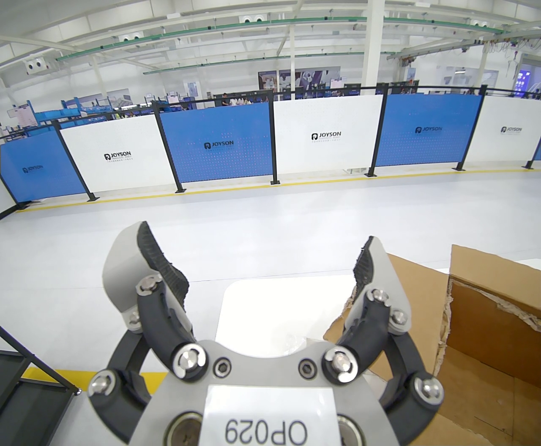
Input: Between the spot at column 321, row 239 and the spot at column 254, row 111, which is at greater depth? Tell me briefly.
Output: That's the spot at column 254, row 111.
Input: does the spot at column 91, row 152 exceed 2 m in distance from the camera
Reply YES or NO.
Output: YES
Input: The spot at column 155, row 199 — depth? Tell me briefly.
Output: The depth is 2.68 m.
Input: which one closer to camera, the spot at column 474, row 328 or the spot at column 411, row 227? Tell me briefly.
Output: The spot at column 474, row 328 is closest.
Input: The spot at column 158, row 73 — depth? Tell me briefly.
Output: Approximately 7.29 m.
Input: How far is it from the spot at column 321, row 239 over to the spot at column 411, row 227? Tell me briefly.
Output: Close to 0.86 m.
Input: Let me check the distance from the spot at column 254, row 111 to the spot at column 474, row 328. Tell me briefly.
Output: roughly 2.68 m
